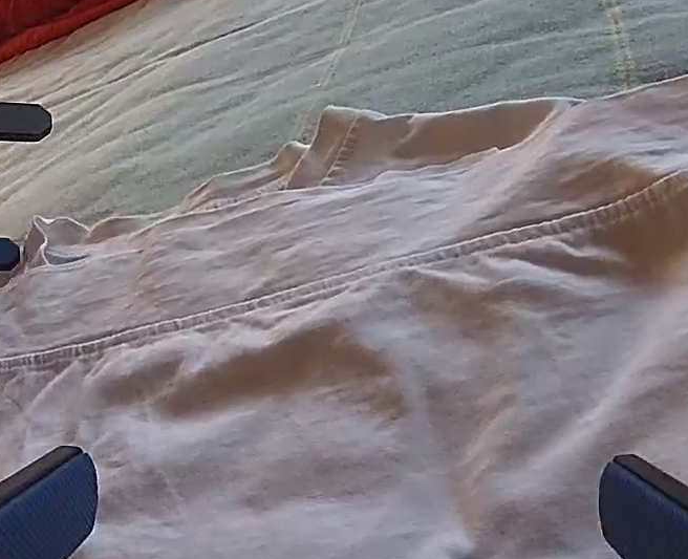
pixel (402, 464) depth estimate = 20.6cm.
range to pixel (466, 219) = 26.6cm.
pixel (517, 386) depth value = 20.8cm.
